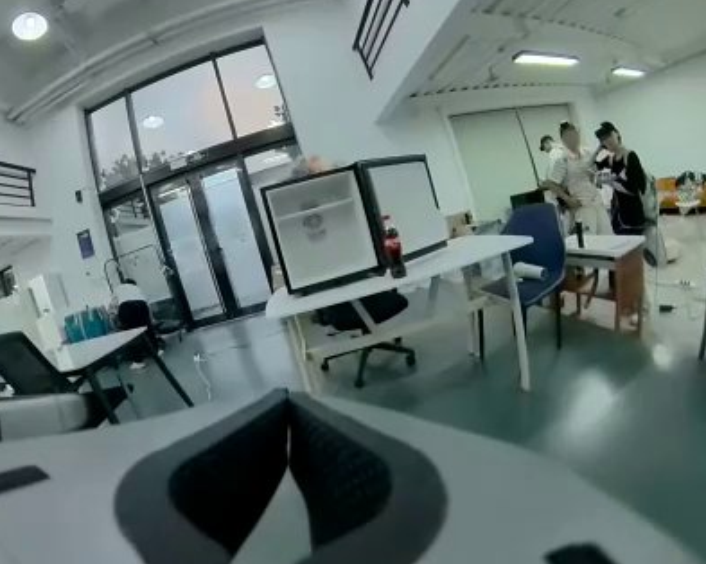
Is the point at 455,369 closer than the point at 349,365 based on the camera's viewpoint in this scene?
Yes

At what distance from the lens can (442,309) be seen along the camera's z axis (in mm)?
1470

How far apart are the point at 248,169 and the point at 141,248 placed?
2218 mm

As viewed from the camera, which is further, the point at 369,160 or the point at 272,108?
the point at 272,108

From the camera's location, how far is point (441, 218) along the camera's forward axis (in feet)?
4.376

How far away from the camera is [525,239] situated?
1151mm

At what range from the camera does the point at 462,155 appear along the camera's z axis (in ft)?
14.340

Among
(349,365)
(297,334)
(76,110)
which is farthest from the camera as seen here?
(76,110)

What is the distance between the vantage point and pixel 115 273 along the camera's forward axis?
3.421 metres

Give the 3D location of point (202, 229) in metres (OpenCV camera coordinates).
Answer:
(-2.323, -0.818, 3.729)

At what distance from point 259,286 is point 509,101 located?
5592 millimetres

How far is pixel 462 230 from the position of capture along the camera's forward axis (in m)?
4.154

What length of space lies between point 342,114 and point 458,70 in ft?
5.963

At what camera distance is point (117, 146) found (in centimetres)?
322.9

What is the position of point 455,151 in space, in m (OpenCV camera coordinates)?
(1.761, -2.114, 4.217)

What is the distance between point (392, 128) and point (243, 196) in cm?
256.9

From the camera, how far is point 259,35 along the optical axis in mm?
3326

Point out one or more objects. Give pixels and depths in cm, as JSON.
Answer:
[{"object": "drink", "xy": [394, 245], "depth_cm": 106.3}, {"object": "worktop", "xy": [453, 259], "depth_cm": 116.8}]
